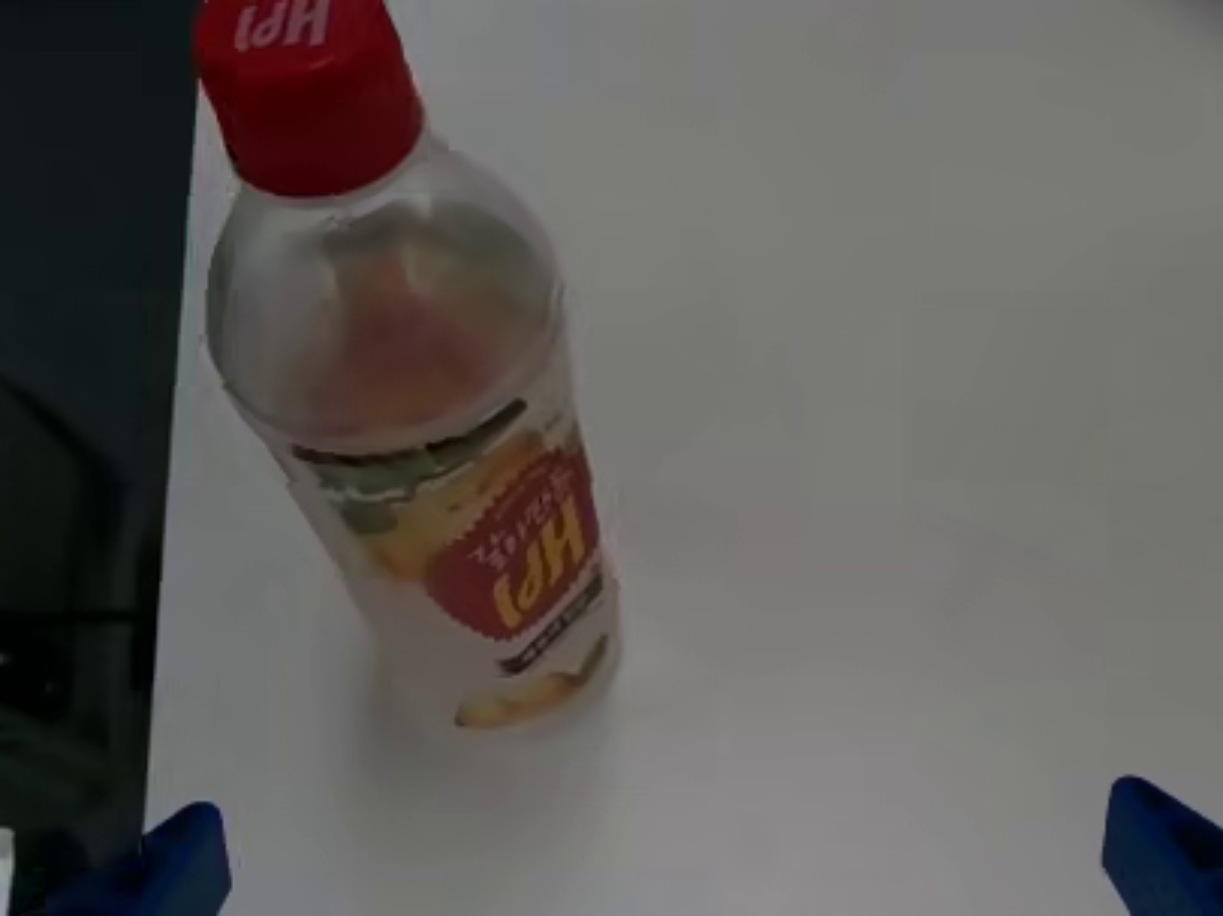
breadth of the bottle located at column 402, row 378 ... 62 mm
